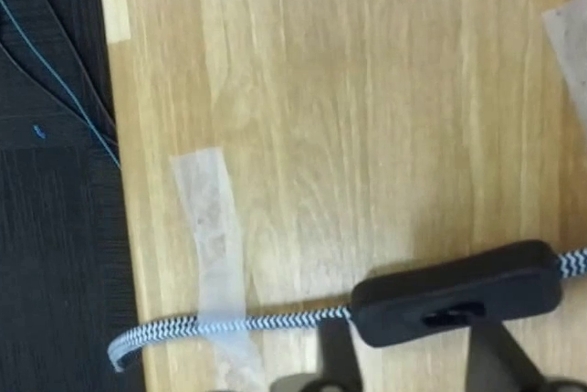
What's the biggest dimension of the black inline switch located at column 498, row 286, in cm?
Roughly 5.6 cm at its longest.
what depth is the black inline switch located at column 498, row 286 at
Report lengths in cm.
Close to 17.6 cm.
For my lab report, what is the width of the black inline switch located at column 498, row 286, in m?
It's about 0.018 m across.
